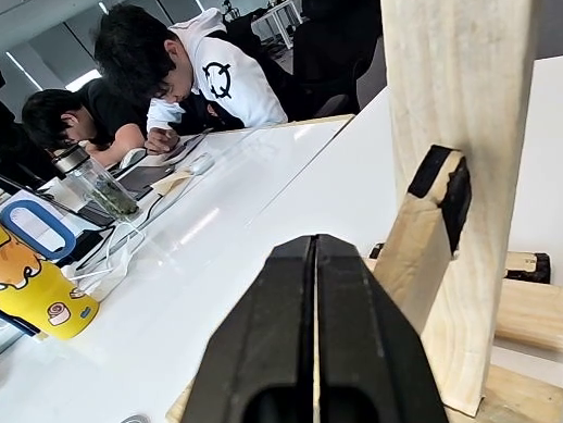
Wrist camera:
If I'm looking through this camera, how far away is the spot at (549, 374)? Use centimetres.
About 15.6 cm from the camera.
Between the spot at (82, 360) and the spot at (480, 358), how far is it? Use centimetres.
Around 43.4 cm, point to point.
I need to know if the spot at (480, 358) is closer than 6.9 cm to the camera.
no
